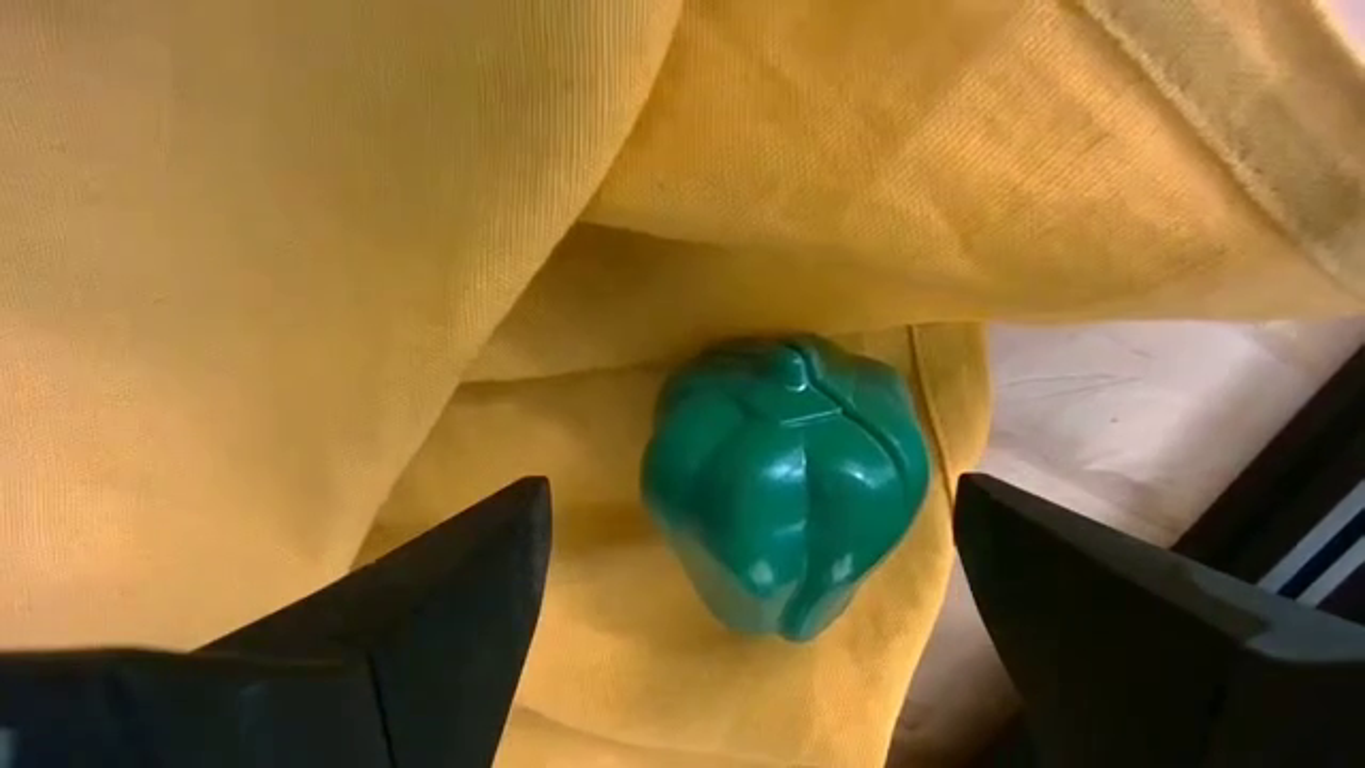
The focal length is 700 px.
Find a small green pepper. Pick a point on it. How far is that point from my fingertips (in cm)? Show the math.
Where the fingertips would meet: pixel (764, 503), depth ≈ 10.9 cm
Small green pepper: pixel (788, 513), depth ≈ 10.6 cm
Ahead = object depth − fingertip depth = 10.6 − 10.9 = -0.3 cm
Right of the fingertips ≈ 0.3 cm
Down from the fingertips ≈ 0.1 cm
Distance = √(ahead² + right² + down²) = √((-0.3)² + 0.3² + 0.1²) = 0.4 cm
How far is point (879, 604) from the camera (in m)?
0.14
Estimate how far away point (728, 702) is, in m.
0.14
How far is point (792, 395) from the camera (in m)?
0.11
